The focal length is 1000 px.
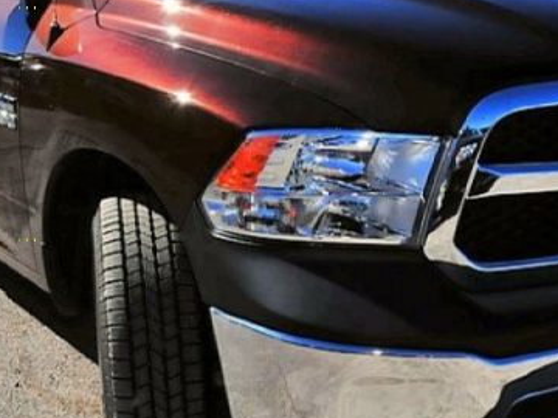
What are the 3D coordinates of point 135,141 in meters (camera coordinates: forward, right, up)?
(2.33, -0.33, 0.16)

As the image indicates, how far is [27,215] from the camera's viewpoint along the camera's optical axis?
3.00 meters

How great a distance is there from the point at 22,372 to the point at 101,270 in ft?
4.12

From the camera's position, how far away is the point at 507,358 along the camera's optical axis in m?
1.94

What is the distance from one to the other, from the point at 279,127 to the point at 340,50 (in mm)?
223

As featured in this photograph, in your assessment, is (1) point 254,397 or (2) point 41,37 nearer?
(1) point 254,397

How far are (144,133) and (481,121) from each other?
0.79 meters

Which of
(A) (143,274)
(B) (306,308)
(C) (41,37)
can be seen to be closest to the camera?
(B) (306,308)

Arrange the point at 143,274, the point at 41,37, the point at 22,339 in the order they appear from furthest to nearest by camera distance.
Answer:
the point at 22,339 → the point at 41,37 → the point at 143,274

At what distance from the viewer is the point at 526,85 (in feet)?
6.53

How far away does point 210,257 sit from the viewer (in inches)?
82.6

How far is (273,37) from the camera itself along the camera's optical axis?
7.14ft

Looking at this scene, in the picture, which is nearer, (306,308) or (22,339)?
(306,308)

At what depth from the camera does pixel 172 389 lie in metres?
2.34

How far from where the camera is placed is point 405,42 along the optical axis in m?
2.10

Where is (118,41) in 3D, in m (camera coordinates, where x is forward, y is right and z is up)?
(2.53, -0.40, 0.43)

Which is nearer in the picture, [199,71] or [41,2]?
[199,71]

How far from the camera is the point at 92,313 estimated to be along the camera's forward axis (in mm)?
3753

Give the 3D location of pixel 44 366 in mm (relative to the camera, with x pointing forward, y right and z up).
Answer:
(3540, -812, -543)

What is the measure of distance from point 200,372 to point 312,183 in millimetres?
604

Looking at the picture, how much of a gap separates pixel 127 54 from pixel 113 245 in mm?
475

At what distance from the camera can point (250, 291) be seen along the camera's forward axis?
2.01 m

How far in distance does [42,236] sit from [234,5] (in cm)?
96
